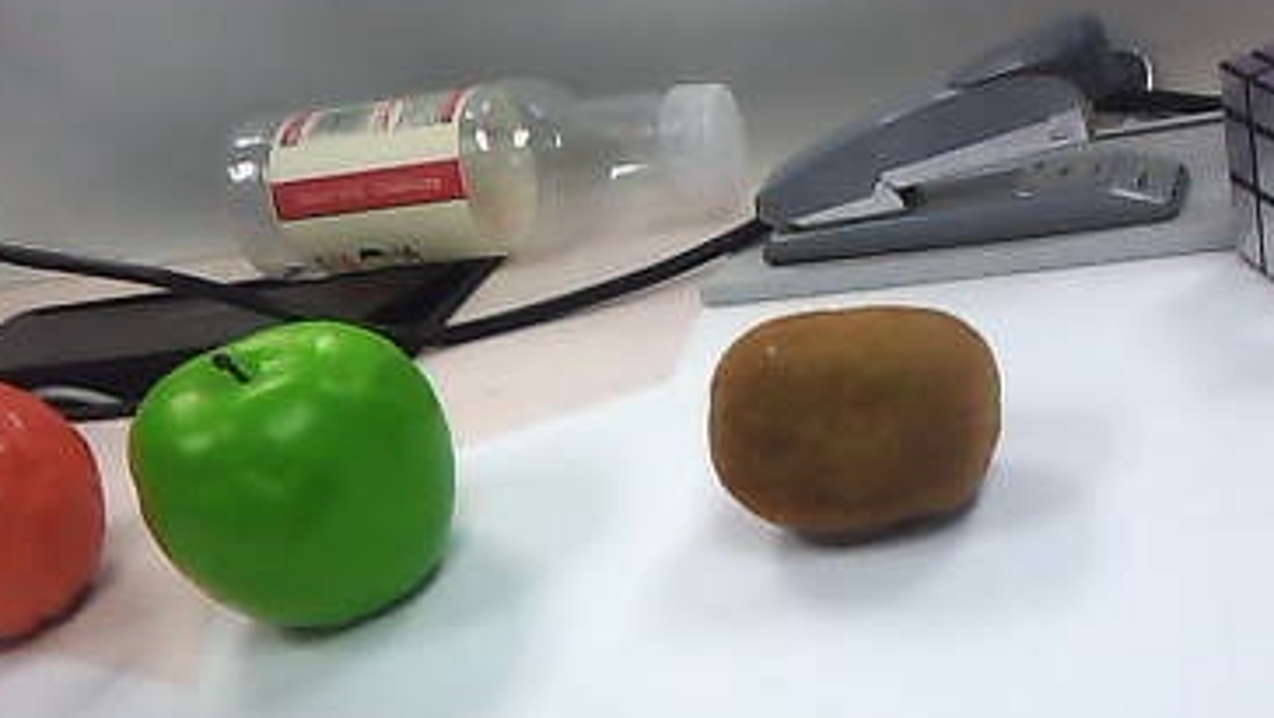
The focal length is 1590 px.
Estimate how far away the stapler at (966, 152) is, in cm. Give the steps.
Actual size ≈ 5.2 cm
Endpoints: (956, 73), (978, 243)
Size in the image = √((978 − 956)² + (243 − 73)²) = 171 px
Depth = focal length × actual size ÷ size in the image = 1590 × 5.2 ÷ 171 = 48.4 cm
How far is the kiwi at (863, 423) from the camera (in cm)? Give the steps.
Actual size ≈ 6.7 cm
Endpoints: (712, 423), (999, 423)
Size in the image = 999 − 712 = 287 px
Depth = focal length × actual size ÷ size in the image = 1590 × 6.7 ÷ 287 = 37.1 cm
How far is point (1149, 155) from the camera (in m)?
0.499
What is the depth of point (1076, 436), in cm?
40.2
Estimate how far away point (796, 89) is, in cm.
59.2
